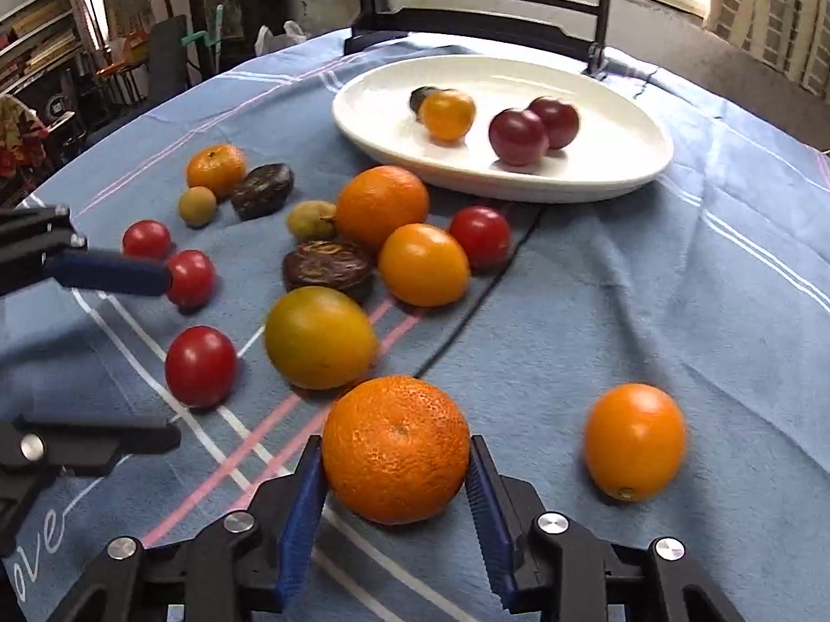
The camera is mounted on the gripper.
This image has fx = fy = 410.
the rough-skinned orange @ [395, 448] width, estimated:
41 mm
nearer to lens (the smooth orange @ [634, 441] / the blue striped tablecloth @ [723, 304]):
The smooth orange
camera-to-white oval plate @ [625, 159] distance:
239 mm
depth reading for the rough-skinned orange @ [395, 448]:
102 mm
